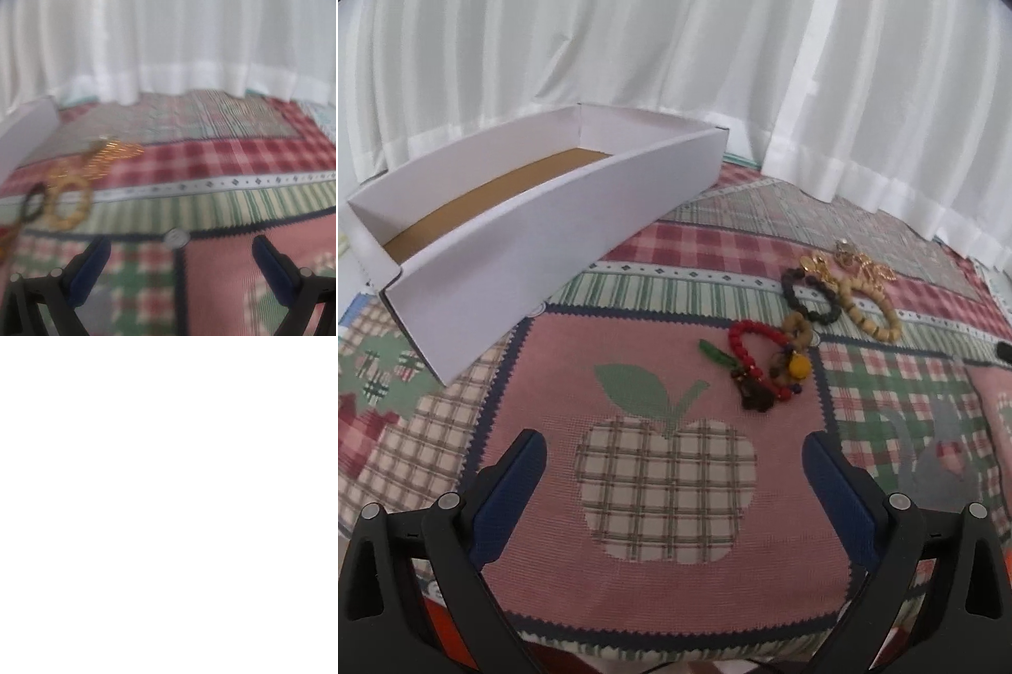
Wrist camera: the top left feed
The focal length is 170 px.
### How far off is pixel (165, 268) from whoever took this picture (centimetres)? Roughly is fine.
14 centimetres

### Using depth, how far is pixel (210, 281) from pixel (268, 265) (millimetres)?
78 millimetres

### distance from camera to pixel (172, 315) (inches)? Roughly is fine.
4 inches

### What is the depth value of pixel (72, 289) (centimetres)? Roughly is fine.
5 centimetres

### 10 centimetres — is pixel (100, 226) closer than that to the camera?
No

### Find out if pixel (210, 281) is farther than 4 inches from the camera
Yes

